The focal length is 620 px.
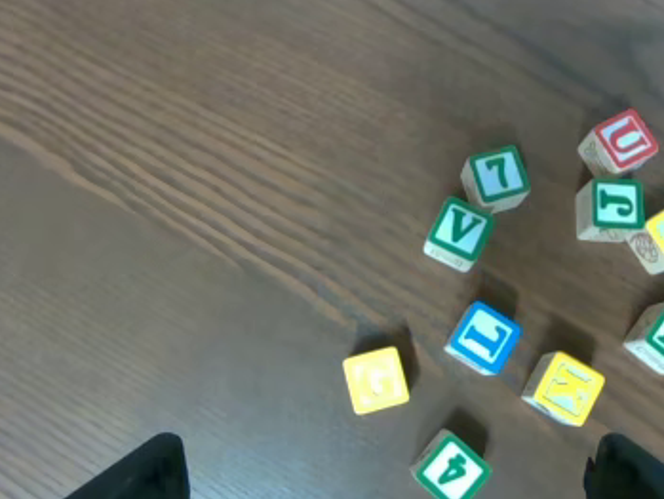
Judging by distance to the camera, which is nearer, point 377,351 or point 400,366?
point 400,366

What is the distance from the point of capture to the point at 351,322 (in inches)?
14.45

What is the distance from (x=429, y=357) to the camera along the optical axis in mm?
360

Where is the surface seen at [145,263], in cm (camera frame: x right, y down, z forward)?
(-11.1, 0.9, 38.3)

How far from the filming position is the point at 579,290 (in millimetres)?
362

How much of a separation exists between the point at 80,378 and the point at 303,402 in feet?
0.427

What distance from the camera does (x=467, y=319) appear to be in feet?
1.092

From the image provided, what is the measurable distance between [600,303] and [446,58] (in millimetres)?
185

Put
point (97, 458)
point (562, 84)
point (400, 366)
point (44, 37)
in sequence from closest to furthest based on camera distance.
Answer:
point (400, 366), point (97, 458), point (562, 84), point (44, 37)

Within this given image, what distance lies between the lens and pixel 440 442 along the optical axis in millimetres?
321

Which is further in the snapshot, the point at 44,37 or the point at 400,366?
the point at 44,37

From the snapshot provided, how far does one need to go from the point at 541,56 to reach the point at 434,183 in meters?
0.115

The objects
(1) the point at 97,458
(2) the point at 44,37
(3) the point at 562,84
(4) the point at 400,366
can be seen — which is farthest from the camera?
(2) the point at 44,37

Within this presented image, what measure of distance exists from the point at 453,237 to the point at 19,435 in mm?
271

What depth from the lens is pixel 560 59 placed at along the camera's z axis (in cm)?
39.6

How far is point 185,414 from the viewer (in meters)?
0.362

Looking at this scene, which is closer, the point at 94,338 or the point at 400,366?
the point at 400,366

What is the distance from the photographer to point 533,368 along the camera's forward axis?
13.95 inches

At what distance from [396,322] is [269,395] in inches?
3.34

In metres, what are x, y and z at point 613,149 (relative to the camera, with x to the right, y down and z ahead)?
(0.165, -0.059, 0.349)

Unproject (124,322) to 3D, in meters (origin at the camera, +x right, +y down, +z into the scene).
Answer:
(-0.121, 0.043, 0.375)

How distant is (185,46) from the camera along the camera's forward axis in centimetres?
41.4

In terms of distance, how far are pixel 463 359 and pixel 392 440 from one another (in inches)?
2.48
